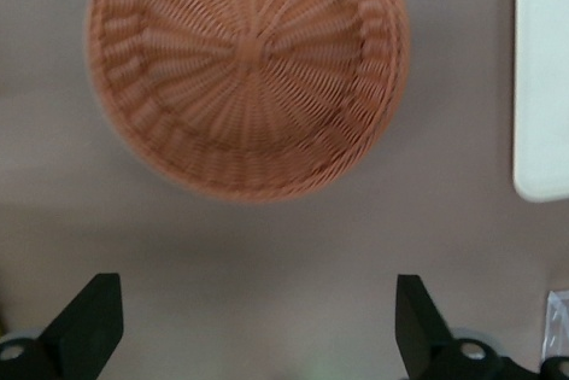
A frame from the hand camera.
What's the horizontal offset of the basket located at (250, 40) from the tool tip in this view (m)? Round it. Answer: left: 0.03 m
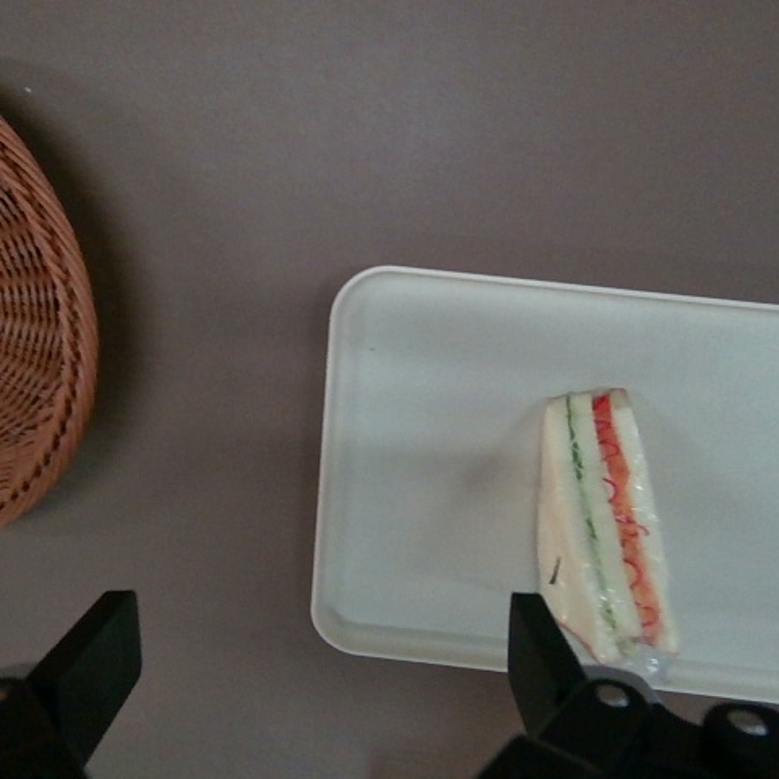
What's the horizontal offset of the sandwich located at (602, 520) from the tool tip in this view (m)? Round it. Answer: right: 0.13 m
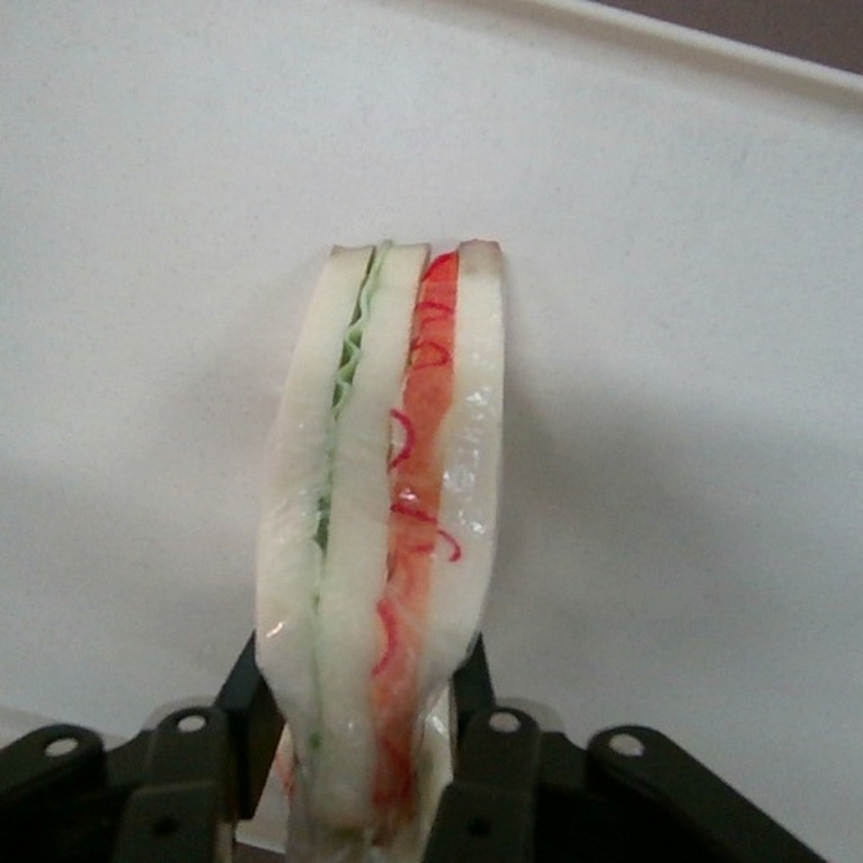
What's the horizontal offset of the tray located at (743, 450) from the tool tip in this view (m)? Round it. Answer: right: 0.10 m
